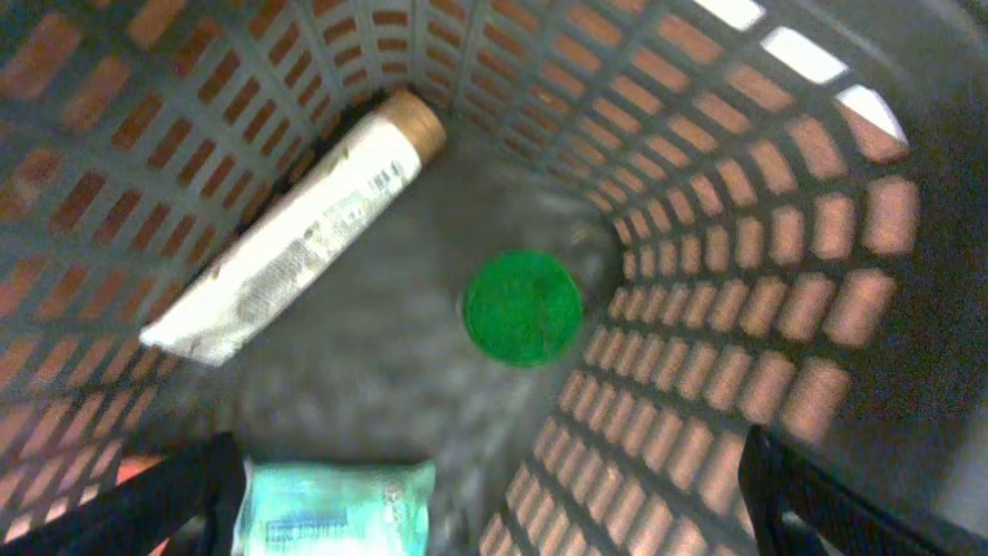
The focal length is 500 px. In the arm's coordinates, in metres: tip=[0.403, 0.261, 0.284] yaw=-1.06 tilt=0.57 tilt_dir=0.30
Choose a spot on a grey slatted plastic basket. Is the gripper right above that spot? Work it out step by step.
Grey slatted plastic basket: at (760, 125)
Going straight down, the gripper lands at: (444, 364)
Error right in the image ≈ 0.124 m
Error up in the image ≈ 0.111 m
Image right, in the arm's axes = (cos(yaw), sin(yaw)) = (cos(-1.06), sin(-1.06)) = (0.489, -0.872)
Image up, in the arm's axes = (-sin(yaw), cos(yaw)) = (0.872, 0.489)
Move = error right * image right + error up * image up = 0.124 * (0.489, -0.872) + 0.111 * (0.872, 0.489) = (0.157, -0.054) m
Target = tip + move = (0.403, 0.261) + (0.157, -0.054) = (0.560, 0.207) m
Distance to move = sqrt(0.157^2 + (-0.054)^2) = 0.166 m
Lined up (within 0.02 m)? 0.166 >= 0.02, so no
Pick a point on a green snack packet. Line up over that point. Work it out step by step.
Green snack packet: at (317, 508)
Going straight down, the gripper lands at: (444, 364)
Error right in the image ≈ -0.080 m
Error up in the image ≈ -0.089 m
Image right, in the arm's axes = (cos(yaw), sin(yaw)) = (cos(-1.06), sin(-1.06)) = (0.489, -0.872)
Image up, in the arm's axes = (-sin(yaw), cos(yaw)) = (0.872, 0.489)
Move = error right * image right + error up * image up = -0.080 * (0.489, -0.872) + (-0.089) * (0.872, 0.489) = (-0.117, 0.026) m
Target = tip + move = (0.403, 0.261) + (-0.117, 0.026) = (0.286, 0.287) m
Distance to move = sqrt((-0.117)^2 + 0.026^2) = 0.120 m
Already lined up (within 0.02 m)? 0.120 >= 0.02, so no
